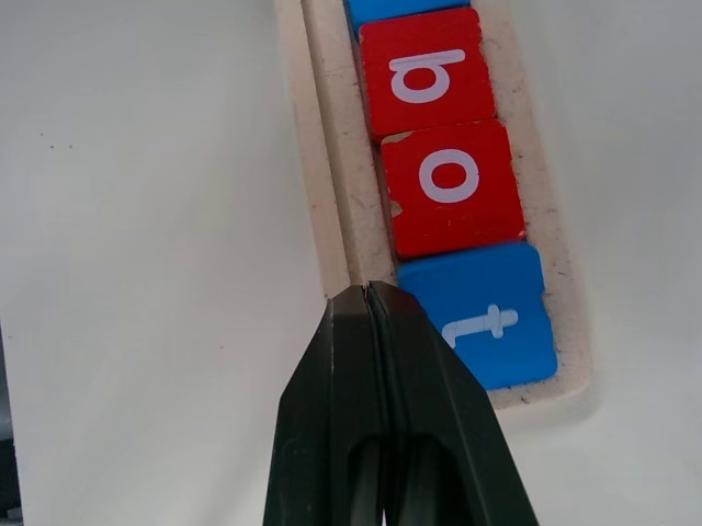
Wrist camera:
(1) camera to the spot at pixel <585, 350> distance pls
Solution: 10.4 centimeters
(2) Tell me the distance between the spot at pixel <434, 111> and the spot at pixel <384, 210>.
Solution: 2.7 centimeters
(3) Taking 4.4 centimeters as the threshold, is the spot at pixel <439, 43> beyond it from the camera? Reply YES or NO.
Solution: YES
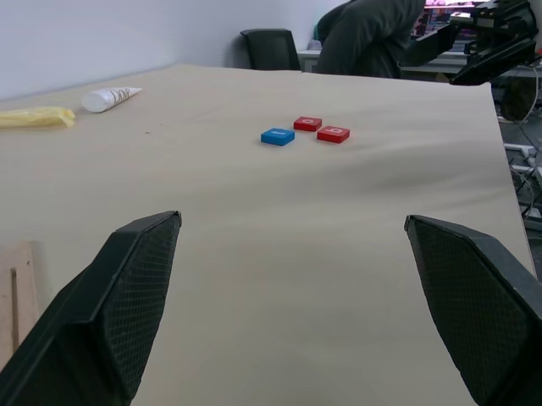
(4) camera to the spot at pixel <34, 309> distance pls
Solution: 18.4 centimeters
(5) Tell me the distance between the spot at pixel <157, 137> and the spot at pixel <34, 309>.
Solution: 30.4 centimeters
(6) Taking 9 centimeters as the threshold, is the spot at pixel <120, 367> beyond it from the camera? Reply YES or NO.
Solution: NO
